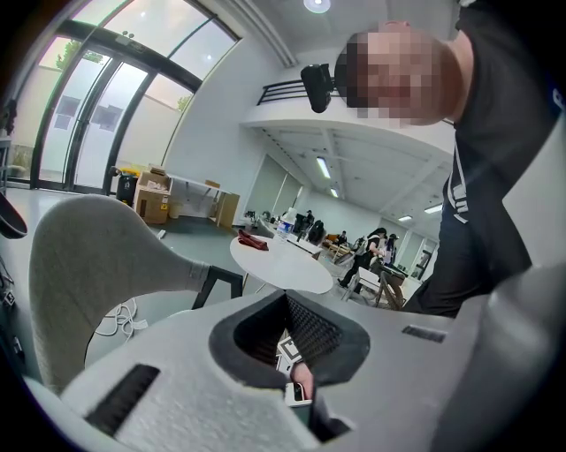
Tell which is farther away: the surface at column 222, row 134 or the round white tabletop at pixel column 284, row 261. Answer in a sentence.
Comparing the surface at column 222, row 134 with the round white tabletop at pixel column 284, row 261, the object at greater depth is the surface at column 222, row 134.
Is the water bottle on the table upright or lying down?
upright
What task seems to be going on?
gripping a small object
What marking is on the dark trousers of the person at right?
There are white stripes on the dark trousers.
Can you tell me whether the surface at column 243, row 185 or the surface at column 204, row 196 is closer to the camera? Answer in a sentence.
Weighing the surface at column 243, row 185 against the surface at column 204, row 196 for camera distance, the nearer is the surface at column 204, row 196.
